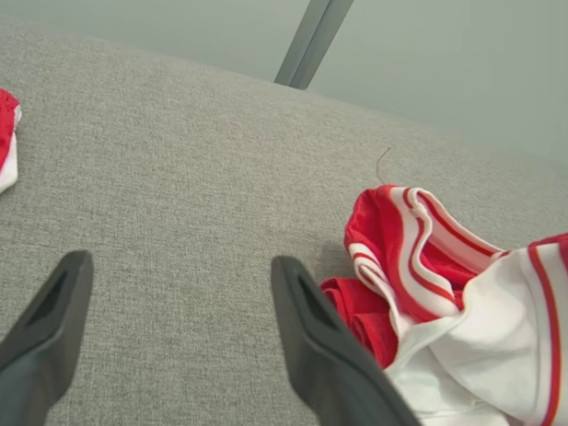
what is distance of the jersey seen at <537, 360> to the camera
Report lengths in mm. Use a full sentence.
Along the camera's viewing axis, the jersey seen at <537, 360> is 206 millimetres out.

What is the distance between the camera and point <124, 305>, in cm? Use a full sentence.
Point <124, 305> sits 18.3 centimetres from the camera.

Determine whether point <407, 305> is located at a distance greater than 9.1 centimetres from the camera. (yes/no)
Yes

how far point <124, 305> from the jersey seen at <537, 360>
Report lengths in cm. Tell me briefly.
Straight-line distance, point <124, 305> to the jersey seen at <537, 360>: 17.2 centimetres.

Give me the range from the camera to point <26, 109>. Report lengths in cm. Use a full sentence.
The camera sees point <26, 109> at a depth of 24.3 centimetres.

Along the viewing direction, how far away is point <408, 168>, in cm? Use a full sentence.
In this image, the depth of point <408, 168> is roughly 39.4 centimetres.

